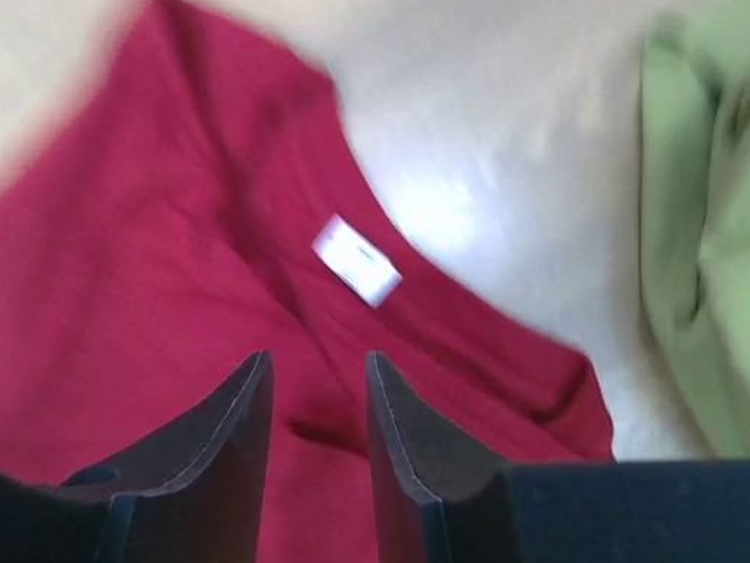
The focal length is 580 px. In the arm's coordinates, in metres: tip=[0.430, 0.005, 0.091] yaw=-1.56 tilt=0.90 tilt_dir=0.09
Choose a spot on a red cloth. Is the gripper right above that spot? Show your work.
Red cloth: pixel (145, 258)
Going straight down, the gripper lands at: (343, 346)
Gap right in the image ≈ -0.078 m
Gap up in the image ≈ 0.035 m
Image right, in the arm's axes = (cos(yaw), sin(yaw)) = (cos(-1.56), sin(-1.56)) = (0.011, -1.000)
Image up, in the arm's axes = (-sin(yaw), cos(yaw)) = (1.000, 0.011)
Move = gap right * image right + gap up * image up = -0.078 * (0.011, -1.000) + 0.035 * (1.000, 0.011) = (0.034, 0.078) m
Target = tip + move = (0.430, 0.005) + (0.034, 0.078) = (0.464, 0.083) m
Length of the move = sqrt(0.034^2 + 0.078^2) = 0.085 m
Lined up (within 0.02 m)? 0.085 >= 0.02, so no
